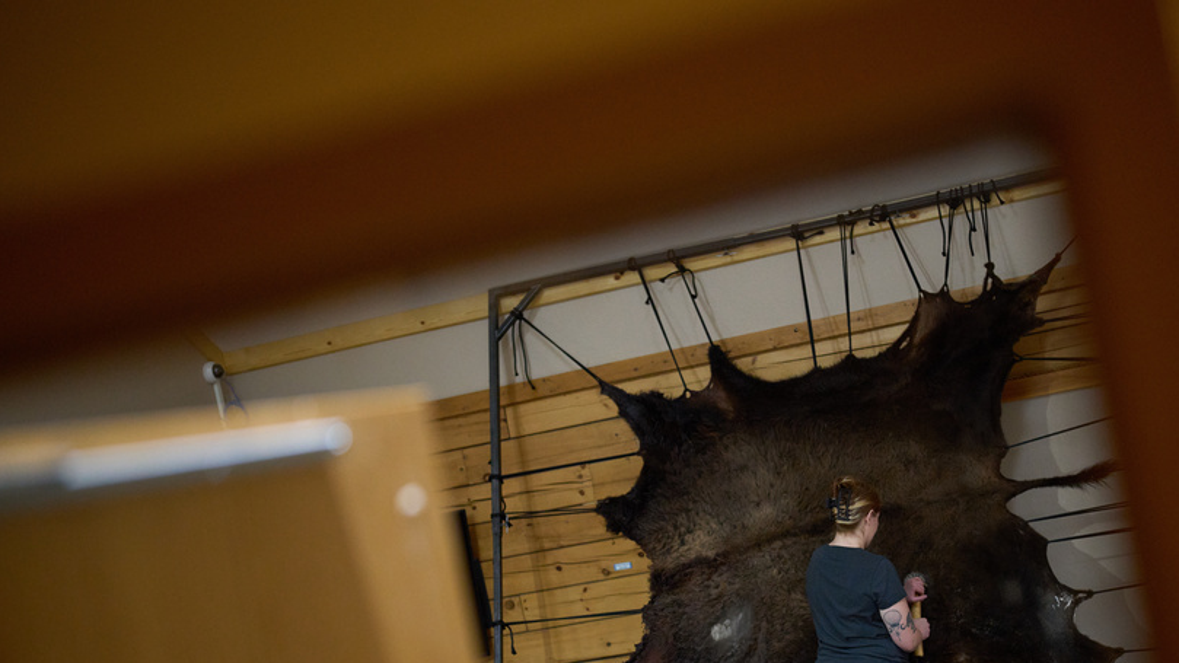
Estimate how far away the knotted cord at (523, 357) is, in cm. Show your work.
Edge pixels: (520, 313), (530, 388)
True size ≈ 33.6 cm
Apparent size = √((530 - 520)² + (388 - 313)²) = 76 px
Focal length ≈ 2070 px
Depth = focal length · true size / apparent size = 2070 · 33.6 / 76 = 915.2 cm
